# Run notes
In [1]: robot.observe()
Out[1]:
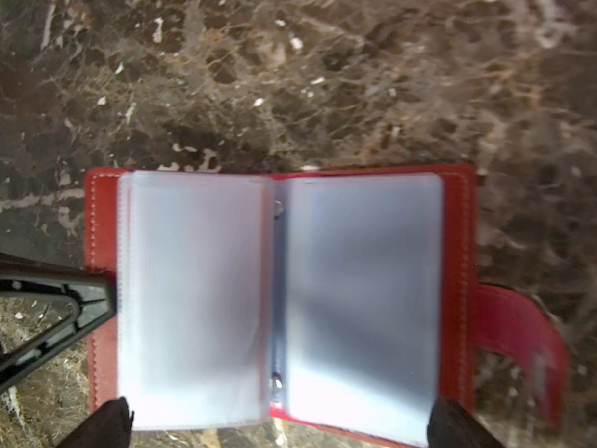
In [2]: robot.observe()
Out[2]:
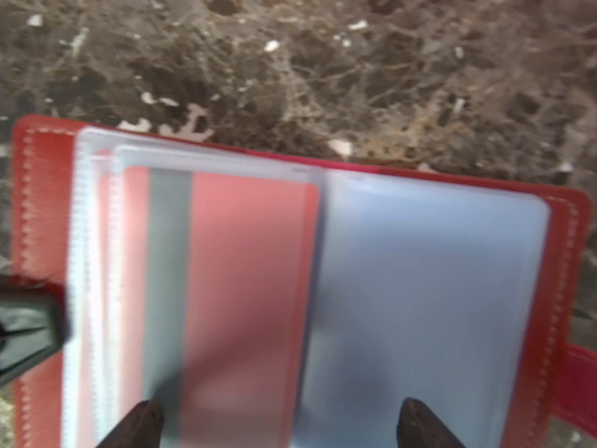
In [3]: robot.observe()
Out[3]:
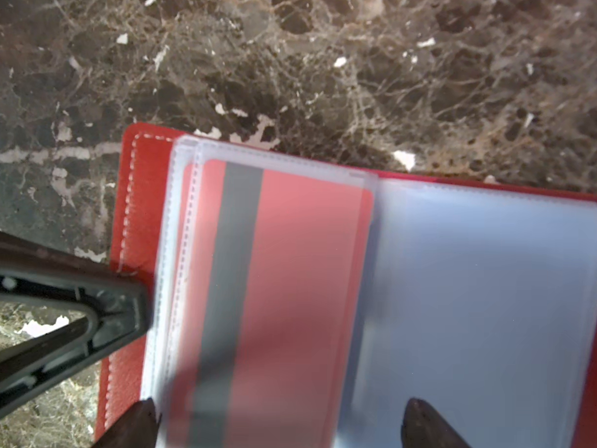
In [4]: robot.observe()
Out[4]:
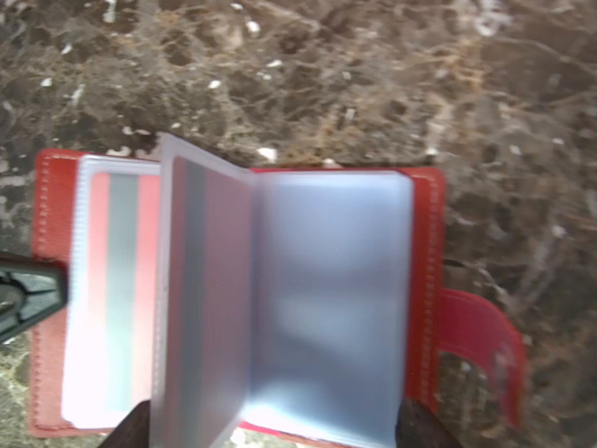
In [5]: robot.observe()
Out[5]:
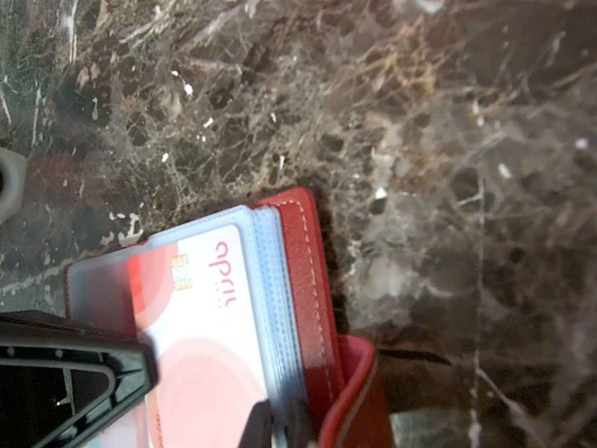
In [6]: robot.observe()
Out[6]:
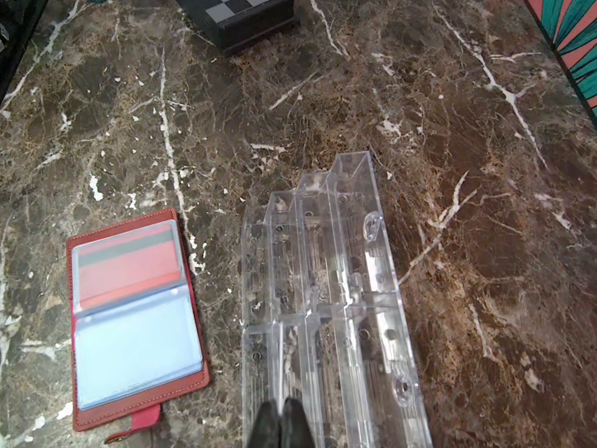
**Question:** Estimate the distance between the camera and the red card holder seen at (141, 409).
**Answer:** 24.4 cm

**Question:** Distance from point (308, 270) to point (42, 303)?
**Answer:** 24.0 cm

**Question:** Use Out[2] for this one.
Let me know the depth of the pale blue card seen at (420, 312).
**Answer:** 10.2 cm

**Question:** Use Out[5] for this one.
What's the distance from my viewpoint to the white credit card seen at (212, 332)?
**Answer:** 10.6 cm

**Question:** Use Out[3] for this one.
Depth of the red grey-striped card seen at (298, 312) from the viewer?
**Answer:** 10.1 cm

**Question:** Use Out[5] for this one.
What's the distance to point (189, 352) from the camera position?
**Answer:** 11.1 cm

